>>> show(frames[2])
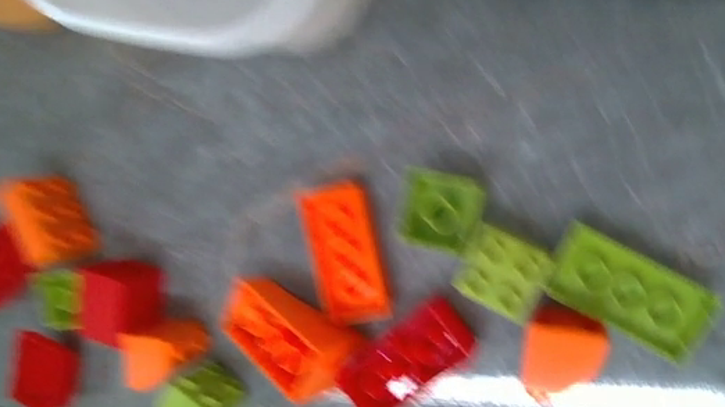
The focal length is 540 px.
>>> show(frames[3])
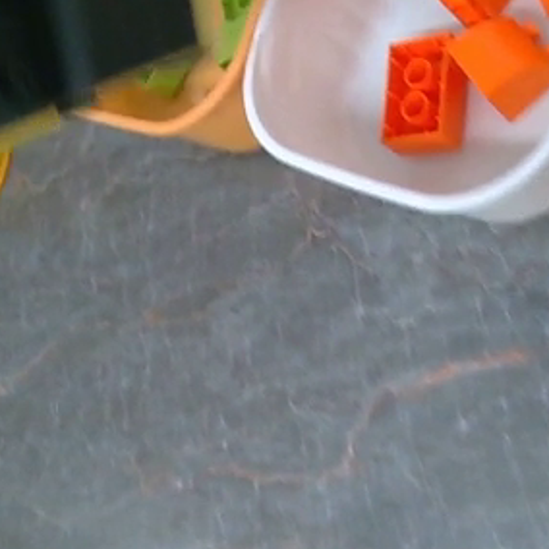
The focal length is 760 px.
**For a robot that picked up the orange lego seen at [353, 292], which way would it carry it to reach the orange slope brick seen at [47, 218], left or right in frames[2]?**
Left.

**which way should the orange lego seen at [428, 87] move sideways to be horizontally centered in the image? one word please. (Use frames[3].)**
Left.

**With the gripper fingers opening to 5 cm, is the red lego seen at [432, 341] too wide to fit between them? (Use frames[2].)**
Nope.

